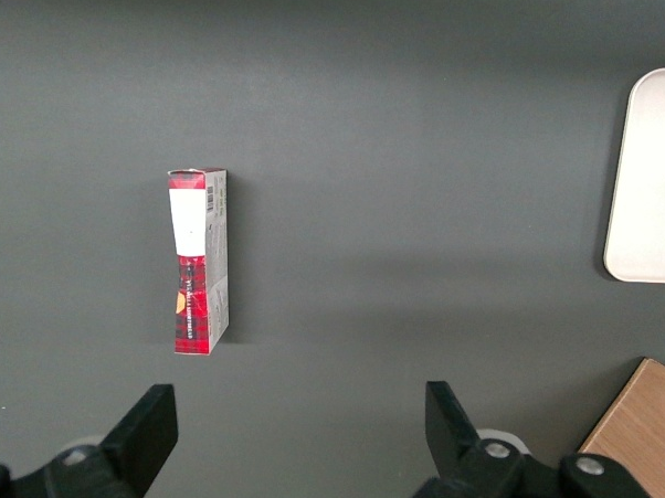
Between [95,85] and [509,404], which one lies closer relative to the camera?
[95,85]

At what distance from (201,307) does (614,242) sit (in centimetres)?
50.9

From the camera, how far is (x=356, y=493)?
611 mm

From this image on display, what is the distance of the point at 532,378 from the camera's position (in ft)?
1.901

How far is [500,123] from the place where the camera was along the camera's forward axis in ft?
1.683

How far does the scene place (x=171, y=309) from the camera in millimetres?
568

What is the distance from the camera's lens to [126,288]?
545 mm

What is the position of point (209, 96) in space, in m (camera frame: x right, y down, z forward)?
(-0.145, -0.179, 0.501)

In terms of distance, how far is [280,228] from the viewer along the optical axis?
534 mm

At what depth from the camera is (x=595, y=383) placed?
58.3 cm

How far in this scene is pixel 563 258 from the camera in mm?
549

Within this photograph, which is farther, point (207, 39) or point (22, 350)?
point (22, 350)

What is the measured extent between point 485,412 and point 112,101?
2.071 ft

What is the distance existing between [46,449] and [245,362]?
33.8 centimetres

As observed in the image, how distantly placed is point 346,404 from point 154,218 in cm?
35.1

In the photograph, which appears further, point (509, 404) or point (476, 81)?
point (509, 404)

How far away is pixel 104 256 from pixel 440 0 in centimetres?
50.6

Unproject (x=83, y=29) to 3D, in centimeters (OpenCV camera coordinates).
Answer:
(-28.5, -25.1, 48.4)

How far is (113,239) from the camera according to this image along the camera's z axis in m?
0.532

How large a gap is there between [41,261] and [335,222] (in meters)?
0.374

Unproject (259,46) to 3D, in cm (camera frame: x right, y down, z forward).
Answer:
(-8.5, -23.3, 49.2)
